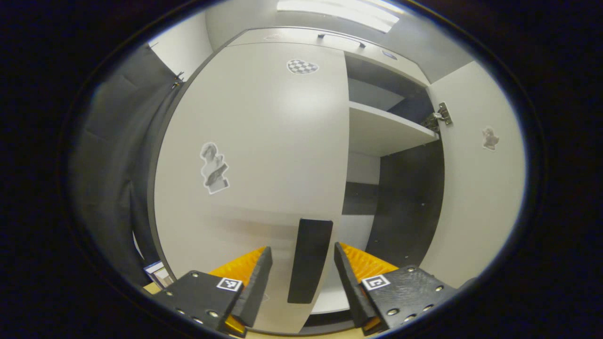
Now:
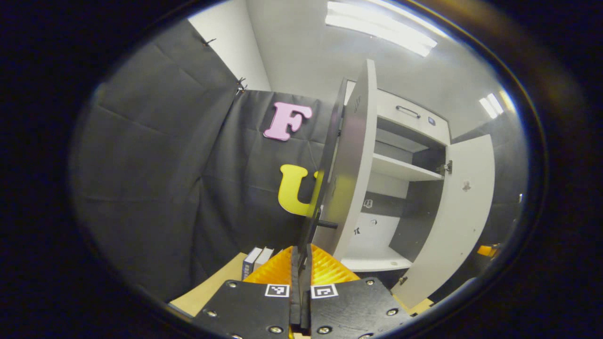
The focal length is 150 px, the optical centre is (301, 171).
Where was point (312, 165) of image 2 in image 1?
hidden
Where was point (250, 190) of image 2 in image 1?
hidden
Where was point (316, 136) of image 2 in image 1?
hidden
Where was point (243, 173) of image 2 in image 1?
hidden
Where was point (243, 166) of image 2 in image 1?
hidden
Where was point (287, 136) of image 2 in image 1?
hidden
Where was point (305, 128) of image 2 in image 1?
hidden
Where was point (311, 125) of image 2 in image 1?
hidden
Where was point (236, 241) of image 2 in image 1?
hidden
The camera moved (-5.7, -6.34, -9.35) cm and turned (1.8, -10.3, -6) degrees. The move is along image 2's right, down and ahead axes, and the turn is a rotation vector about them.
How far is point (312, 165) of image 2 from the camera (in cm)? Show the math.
In image 1: hidden, so can't triangulate
Depth by eye: about 75.9 cm
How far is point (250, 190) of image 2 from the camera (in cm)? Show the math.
In image 1: hidden, so can't triangulate
Depth by eye: about 74.8 cm
